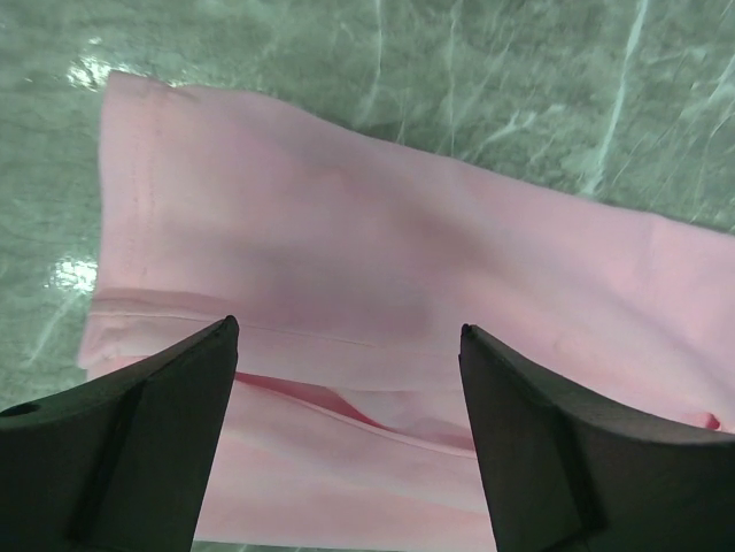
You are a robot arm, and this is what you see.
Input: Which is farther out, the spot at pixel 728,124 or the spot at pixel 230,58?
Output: spot at pixel 728,124
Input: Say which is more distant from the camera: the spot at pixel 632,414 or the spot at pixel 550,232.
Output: spot at pixel 550,232
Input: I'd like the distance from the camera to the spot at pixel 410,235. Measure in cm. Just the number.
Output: 21.6
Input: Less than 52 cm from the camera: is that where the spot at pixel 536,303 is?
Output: Yes.
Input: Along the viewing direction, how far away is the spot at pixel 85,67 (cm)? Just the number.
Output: 16.8
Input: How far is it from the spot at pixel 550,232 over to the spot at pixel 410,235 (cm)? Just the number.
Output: 7.6
